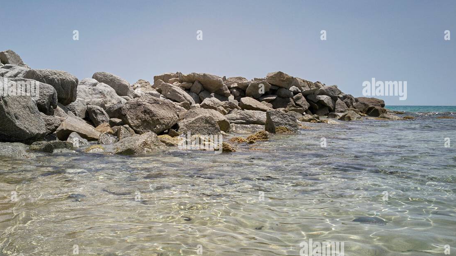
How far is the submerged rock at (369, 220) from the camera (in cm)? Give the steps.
Edges: (353, 219), (386, 221)
Physical size ≈ 37.0 cm
Size in pixels = √((386 − 353)² + (221 − 219)²) = 33 px
Focal length ≈ 340 px
Depth = focal length × physical size / size in pixels = 340 × 37.0 / 33 = 381.2 cm
